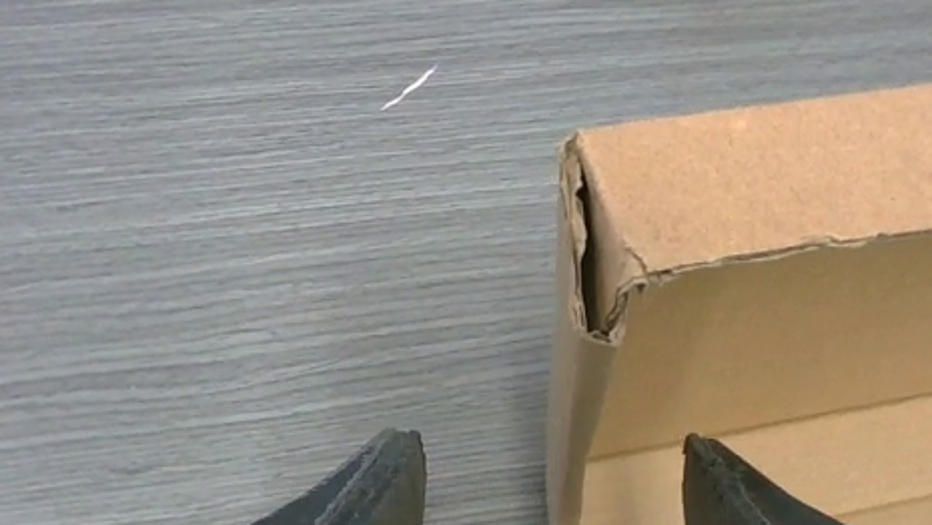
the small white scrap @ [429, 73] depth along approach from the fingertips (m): 0.17
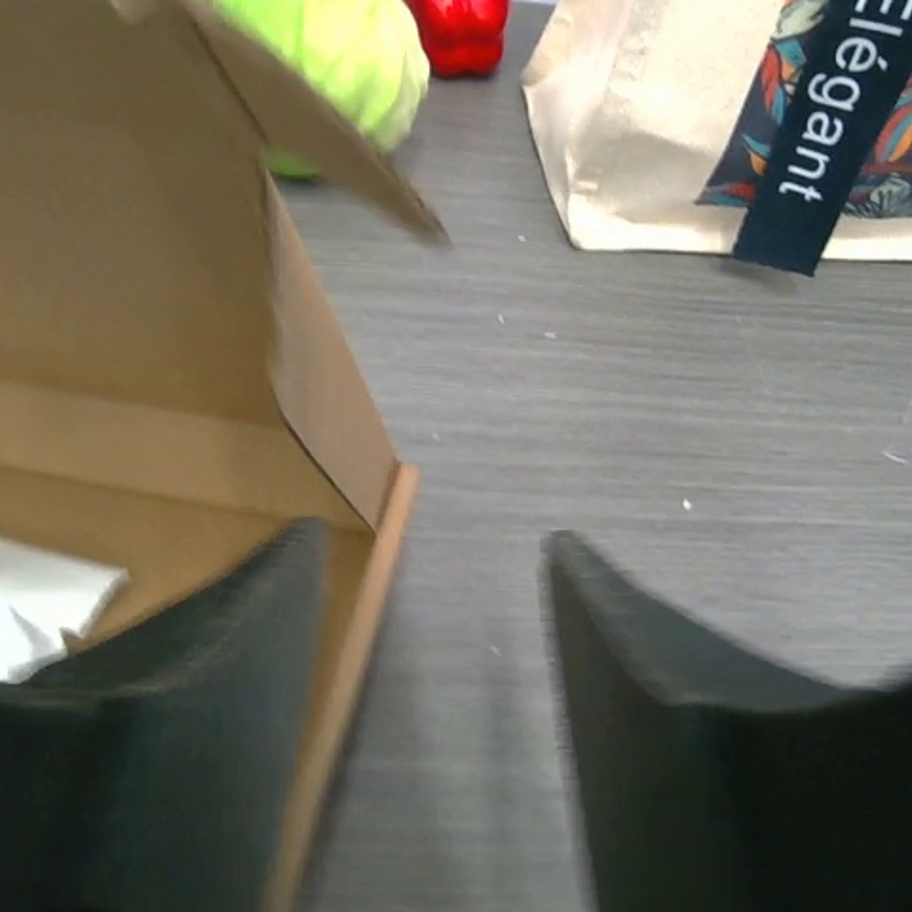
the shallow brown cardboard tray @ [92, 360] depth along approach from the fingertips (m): 0.07
